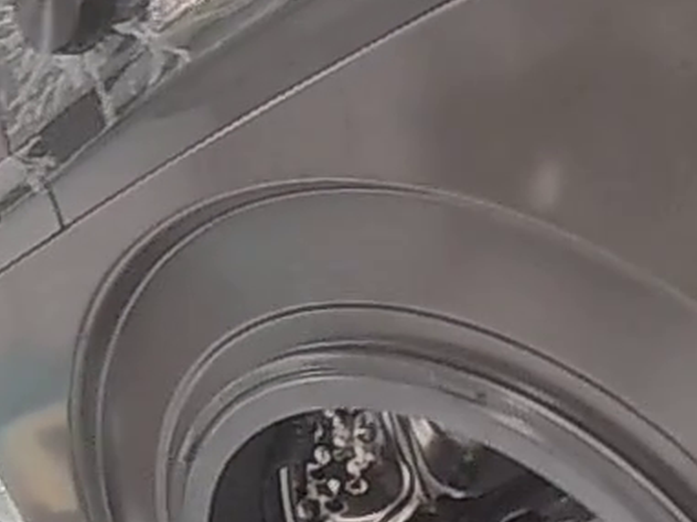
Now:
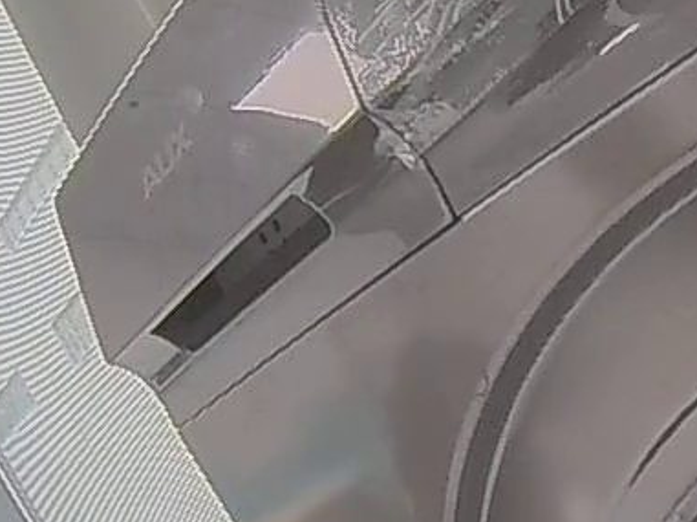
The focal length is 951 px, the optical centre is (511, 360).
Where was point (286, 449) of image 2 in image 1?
out of view
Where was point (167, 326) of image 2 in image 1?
out of view
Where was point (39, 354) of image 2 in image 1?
out of view
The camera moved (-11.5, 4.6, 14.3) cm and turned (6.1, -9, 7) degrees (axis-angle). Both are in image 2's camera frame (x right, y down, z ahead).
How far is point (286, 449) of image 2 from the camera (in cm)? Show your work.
In image 1: out of view, so can't triangulate
Depth by eye ≈ 36.2 cm
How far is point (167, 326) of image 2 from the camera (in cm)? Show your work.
In image 1: out of view, so can't triangulate
Depth by eye ≈ 36.2 cm
